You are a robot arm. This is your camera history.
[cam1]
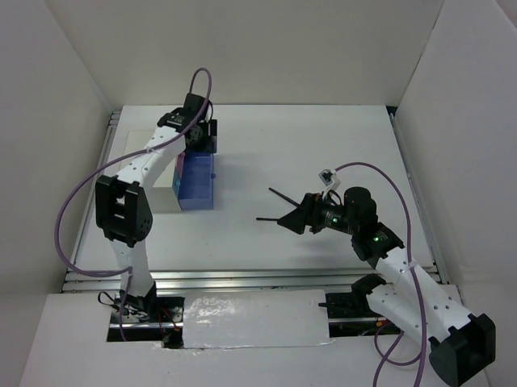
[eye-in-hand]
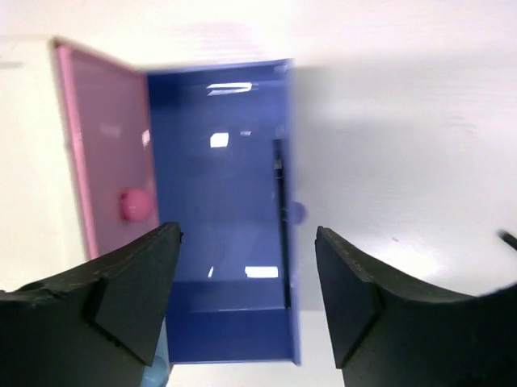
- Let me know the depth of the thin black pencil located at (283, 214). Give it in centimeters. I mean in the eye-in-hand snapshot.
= 29.9
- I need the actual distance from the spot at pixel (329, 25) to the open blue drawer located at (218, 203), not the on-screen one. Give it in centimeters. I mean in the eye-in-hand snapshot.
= 18.1
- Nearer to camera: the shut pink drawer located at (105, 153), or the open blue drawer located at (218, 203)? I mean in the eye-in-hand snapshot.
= shut pink drawer
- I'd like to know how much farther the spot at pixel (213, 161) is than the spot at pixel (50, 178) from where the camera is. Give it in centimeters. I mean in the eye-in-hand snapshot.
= 15.7
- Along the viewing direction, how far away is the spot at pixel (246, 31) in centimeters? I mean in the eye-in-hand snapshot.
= 26.5
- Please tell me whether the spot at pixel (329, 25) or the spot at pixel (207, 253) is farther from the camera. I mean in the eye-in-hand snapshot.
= spot at pixel (207, 253)
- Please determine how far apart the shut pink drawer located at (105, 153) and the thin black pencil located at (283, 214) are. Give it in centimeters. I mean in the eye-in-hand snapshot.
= 17.6
